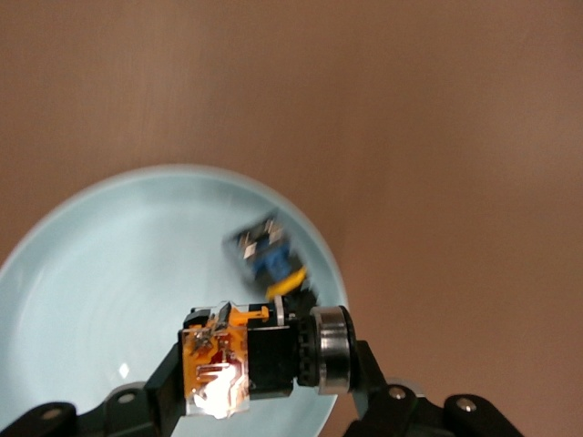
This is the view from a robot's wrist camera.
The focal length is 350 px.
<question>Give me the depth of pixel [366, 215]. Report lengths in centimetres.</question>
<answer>24.3cm</answer>
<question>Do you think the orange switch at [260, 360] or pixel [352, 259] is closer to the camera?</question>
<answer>The orange switch at [260, 360]</answer>
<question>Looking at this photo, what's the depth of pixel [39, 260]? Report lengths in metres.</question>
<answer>0.177m</answer>
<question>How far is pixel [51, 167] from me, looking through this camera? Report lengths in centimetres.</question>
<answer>19.1cm</answer>
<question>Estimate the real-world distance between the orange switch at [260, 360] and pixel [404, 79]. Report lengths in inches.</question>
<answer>8.9in</answer>
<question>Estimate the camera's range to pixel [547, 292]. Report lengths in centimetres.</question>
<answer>28.4cm</answer>
